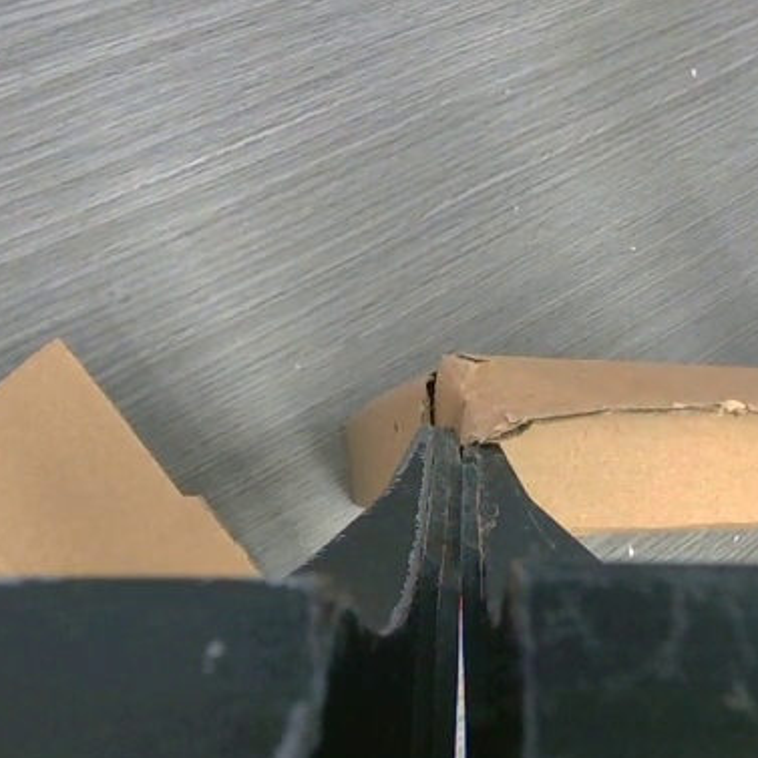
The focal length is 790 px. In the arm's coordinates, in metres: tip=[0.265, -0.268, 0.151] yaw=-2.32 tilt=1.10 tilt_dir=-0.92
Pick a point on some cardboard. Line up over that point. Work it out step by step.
Cardboard: at (620, 447)
Where the gripper would land: (341, 482)
Offset right in the picture ≈ 0.033 m
Offset up in the picture ≈ 0.001 m
Picture right, in the arm's axes = (cos(yaw), sin(yaw)) = (cos(-2.32), sin(-2.32)) = (-0.681, -0.732)
Picture up, in the arm's axes = (-sin(yaw), cos(yaw)) = (0.732, -0.681)
Move = offset right × picture right + offset up × picture up = 0.033 × (-0.681, -0.732) + 0.001 × (0.732, -0.681) = (-0.022, -0.025) m
Target = tip + move = (0.265, -0.268) + (-0.022, -0.025) = (0.243, -0.293) m
Length of the move = √((-0.022)² + (-0.025)²) = 0.033 m
Lined up to begin with (within 0.02 m)? 0.033 ≥ 0.02, so no
